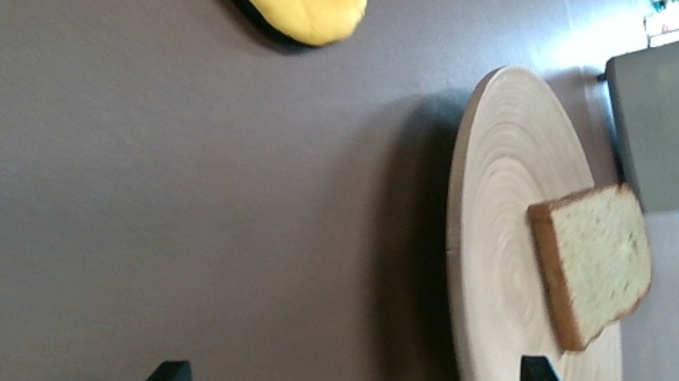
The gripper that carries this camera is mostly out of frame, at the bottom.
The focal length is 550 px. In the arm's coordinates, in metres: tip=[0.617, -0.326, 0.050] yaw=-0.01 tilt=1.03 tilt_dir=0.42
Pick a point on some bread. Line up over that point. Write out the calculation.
Bread: at (591, 233)
Spot straight below the gripper: (232, 363)
Offset right in the image ~ 0.337 m
Offset up in the image ~ 0.080 m
Image right, in the arm's axes = (cos(yaw), sin(yaw)) = (cos(-0.01), sin(-0.01)) = (1.000, -0.010)
Image up, in the arm's axes = (-sin(yaw), cos(yaw)) = (0.010, 1.000)
Move = offset right * image right + offset up * image up = 0.337 * (1.000, -0.010) + 0.080 * (0.010, 1.000) = (0.338, 0.077) m
Goal = tip + move = (0.617, -0.326) + (0.338, 0.077) = (0.955, -0.249) m
Length of the move = sqrt(0.338**2 + 0.077**2) = 0.347 m
Already lined up (within 0.02 m)? 0.347 >= 0.02, so no
